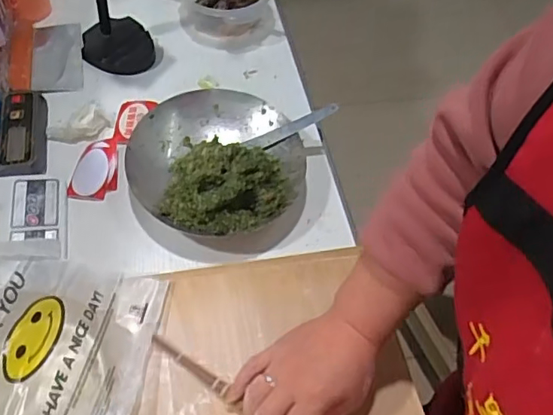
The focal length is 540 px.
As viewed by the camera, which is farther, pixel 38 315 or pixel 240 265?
pixel 240 265

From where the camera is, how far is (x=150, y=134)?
0.693 meters

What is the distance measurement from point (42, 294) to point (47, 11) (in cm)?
49.5

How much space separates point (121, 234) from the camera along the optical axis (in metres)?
0.664

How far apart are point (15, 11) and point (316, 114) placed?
51.5cm

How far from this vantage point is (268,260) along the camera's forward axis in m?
0.636

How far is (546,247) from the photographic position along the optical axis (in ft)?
0.939

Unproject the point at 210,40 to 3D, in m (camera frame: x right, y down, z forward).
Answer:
(-0.105, -0.267, 0.839)

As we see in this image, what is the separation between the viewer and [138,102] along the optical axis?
0.755 meters

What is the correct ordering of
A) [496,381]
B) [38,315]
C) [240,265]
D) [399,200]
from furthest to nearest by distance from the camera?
[240,265] → [38,315] → [399,200] → [496,381]

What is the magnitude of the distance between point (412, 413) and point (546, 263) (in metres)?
0.330

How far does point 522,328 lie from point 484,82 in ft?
0.617

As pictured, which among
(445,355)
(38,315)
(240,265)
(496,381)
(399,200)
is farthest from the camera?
(445,355)

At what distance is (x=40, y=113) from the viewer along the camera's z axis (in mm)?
709

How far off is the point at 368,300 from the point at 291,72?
16.94 inches

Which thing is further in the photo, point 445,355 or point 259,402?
point 445,355

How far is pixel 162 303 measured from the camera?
0.585m

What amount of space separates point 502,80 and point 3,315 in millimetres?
505

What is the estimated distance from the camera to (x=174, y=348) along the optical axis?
56.7 centimetres

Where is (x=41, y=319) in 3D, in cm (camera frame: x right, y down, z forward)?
(-24.3, 11.6, 54.1)

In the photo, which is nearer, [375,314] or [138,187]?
[375,314]

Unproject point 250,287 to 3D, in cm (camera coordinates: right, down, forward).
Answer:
(-3.1, 8.7, 61.3)

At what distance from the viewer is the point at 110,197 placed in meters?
0.688
